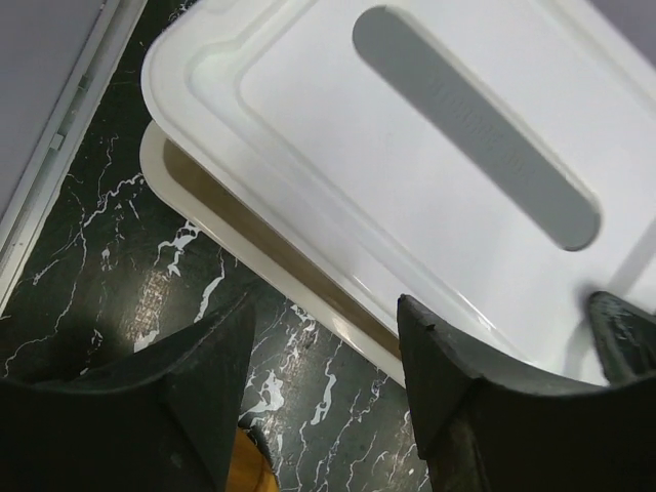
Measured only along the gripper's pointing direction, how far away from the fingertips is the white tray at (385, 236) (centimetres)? 5 cm
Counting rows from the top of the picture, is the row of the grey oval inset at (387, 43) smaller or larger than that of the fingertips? smaller
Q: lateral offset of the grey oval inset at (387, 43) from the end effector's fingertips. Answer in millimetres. right 29 mm
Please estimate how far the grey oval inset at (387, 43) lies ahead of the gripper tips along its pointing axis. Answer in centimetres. 12 cm
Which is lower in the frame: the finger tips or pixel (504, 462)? pixel (504, 462)
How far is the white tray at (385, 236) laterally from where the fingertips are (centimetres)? right 3 cm
